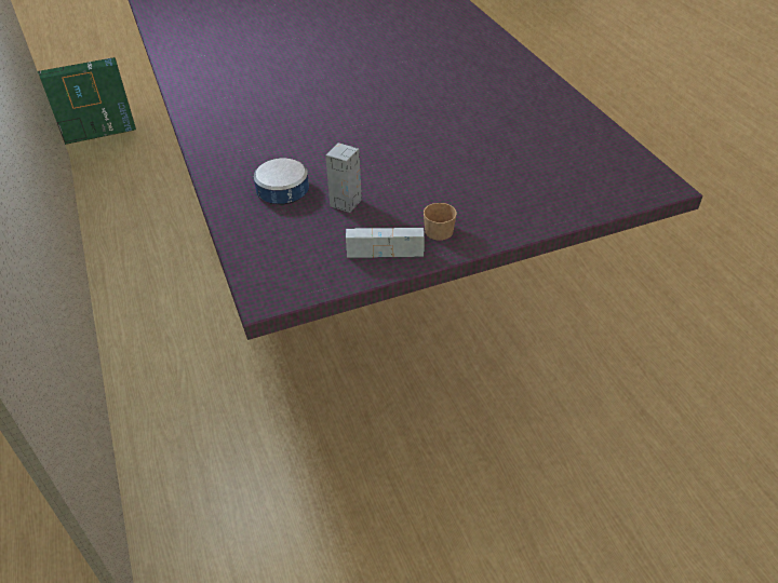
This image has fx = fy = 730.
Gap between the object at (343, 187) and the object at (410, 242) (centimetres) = 8 centimeters
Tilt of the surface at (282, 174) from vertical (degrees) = 90 deg
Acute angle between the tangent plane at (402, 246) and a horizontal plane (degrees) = 90 deg
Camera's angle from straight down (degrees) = 46 deg
